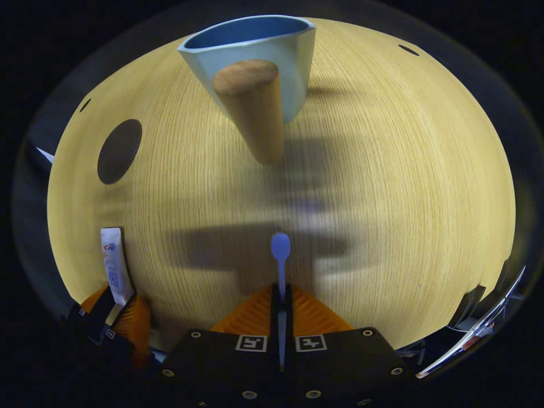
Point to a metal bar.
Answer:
(464, 339)

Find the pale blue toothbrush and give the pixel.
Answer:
[281, 249]

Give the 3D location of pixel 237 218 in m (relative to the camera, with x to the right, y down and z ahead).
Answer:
(-0.026, 0.012, 0.143)

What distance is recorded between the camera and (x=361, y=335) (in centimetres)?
5.6

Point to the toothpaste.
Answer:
(111,266)

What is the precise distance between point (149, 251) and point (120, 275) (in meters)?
0.053

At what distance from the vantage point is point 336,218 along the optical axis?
13.8 cm

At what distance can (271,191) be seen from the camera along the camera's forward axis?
0.467 feet

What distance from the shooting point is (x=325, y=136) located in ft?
0.470

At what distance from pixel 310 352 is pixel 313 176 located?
0.426 feet

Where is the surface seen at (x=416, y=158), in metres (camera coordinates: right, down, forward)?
(0.139, -0.055, 0.138)

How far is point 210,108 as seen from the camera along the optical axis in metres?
0.152

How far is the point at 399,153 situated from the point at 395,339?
0.777 ft

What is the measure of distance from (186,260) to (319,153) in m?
0.151

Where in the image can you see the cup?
(249, 51)

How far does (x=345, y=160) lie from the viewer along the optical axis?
0.463ft

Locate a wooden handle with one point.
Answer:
(252, 114)

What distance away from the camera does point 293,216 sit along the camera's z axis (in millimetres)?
140

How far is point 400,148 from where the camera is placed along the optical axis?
13.9 centimetres
